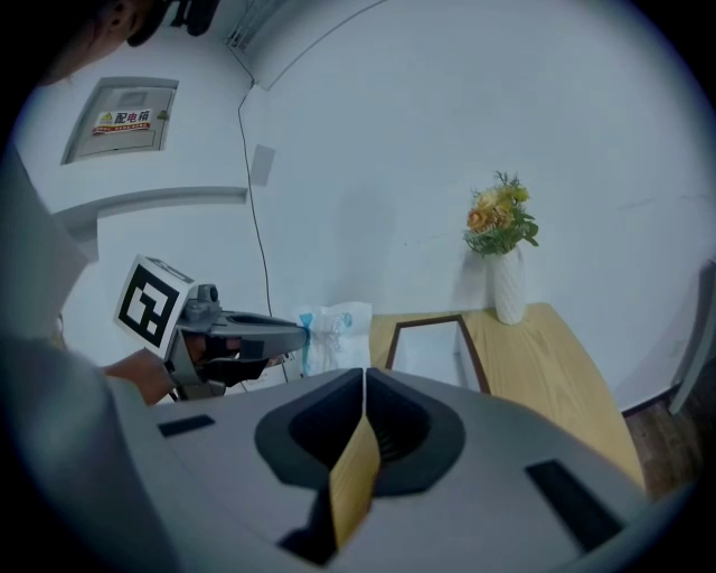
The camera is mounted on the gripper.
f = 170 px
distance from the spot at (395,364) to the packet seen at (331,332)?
~11.9 cm.

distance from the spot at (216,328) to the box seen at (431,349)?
~33.5 cm.

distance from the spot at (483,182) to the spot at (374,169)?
~30.7 cm.

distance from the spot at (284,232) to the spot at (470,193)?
~73.8 cm.

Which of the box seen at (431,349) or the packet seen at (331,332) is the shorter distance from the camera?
The packet.

